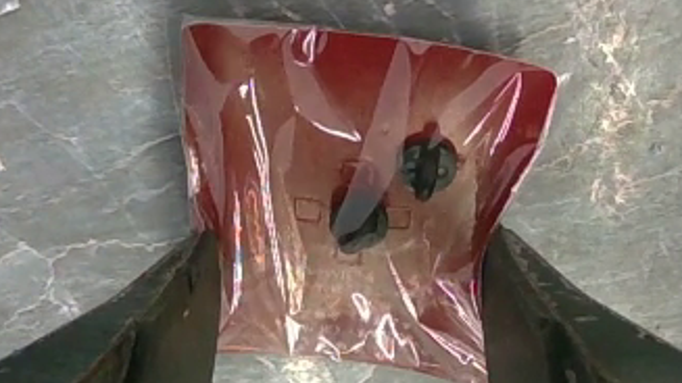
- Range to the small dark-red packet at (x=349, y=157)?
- About 14.0cm.
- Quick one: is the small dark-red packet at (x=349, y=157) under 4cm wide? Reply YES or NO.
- NO.
